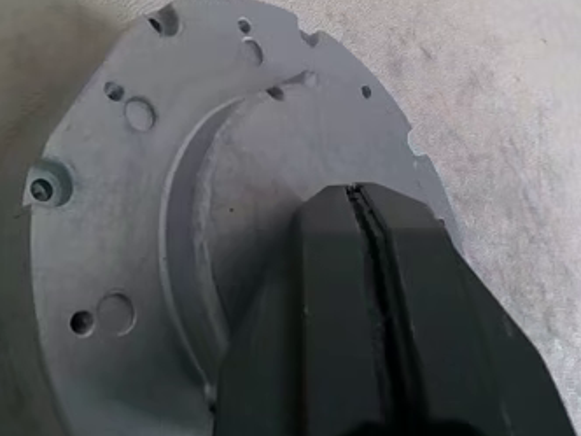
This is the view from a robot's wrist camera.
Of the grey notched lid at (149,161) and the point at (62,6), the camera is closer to the grey notched lid at (149,161).
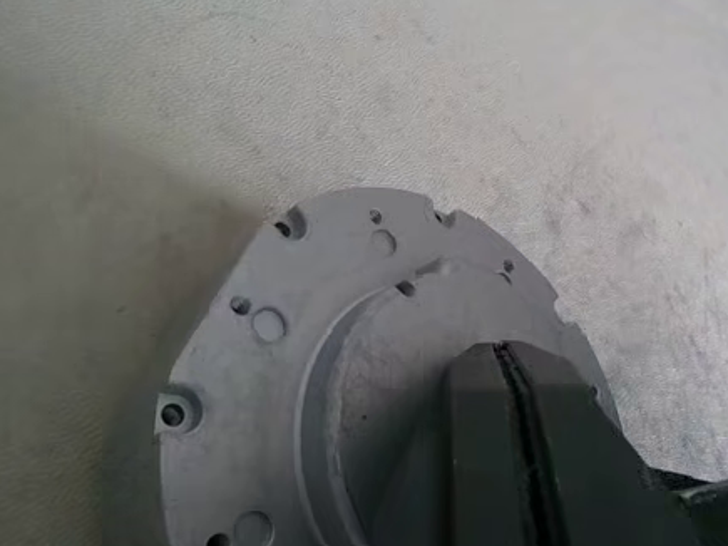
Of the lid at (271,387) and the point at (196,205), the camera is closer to the lid at (271,387).
